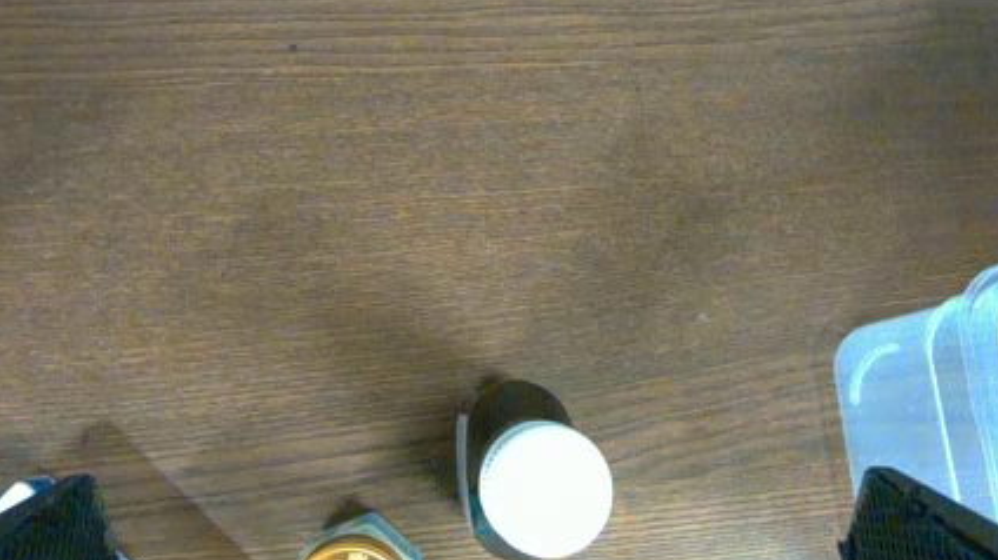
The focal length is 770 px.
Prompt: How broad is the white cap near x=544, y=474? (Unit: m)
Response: About 0.031 m across.

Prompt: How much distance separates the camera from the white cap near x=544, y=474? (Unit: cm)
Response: Close to 17.7 cm.

